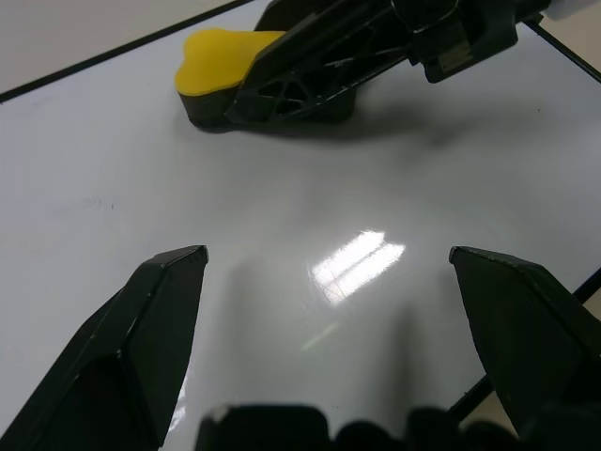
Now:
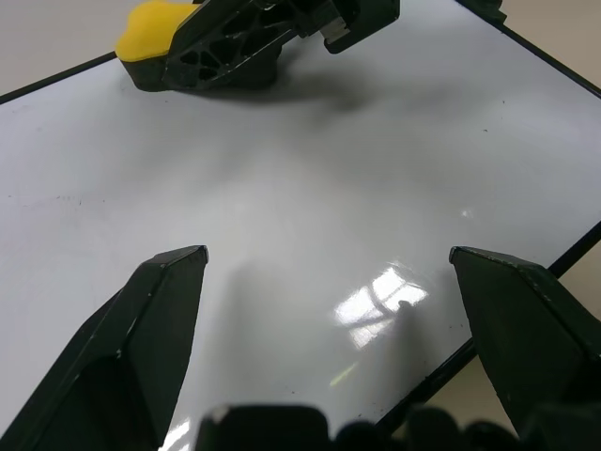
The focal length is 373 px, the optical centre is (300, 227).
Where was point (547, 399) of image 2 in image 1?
on the gripper
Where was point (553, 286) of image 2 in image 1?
on the gripper
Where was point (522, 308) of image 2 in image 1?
on the gripper
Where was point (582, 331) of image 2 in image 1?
on the gripper
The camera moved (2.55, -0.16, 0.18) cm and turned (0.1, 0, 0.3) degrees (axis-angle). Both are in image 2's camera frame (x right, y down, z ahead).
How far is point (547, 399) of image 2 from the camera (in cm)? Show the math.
Match in image 1: it moves with the camera, so can't triangulate
Estimated depth ≈ 6.6 cm
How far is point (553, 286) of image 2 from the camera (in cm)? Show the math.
Match in image 1: it moves with the camera, so can't triangulate
Estimated depth ≈ 7.1 cm
